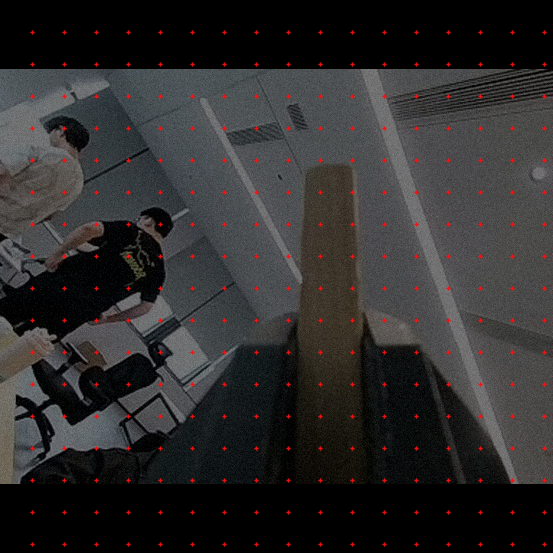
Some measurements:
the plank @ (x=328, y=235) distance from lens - 0.09 meters
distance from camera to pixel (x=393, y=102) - 2.28 meters
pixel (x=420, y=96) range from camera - 2.13 meters
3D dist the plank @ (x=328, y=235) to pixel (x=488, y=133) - 2.17 meters
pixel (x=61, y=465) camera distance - 1.22 meters
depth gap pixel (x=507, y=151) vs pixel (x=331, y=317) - 1.81 meters
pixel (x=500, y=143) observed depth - 1.91 meters
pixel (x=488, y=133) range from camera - 1.92 meters
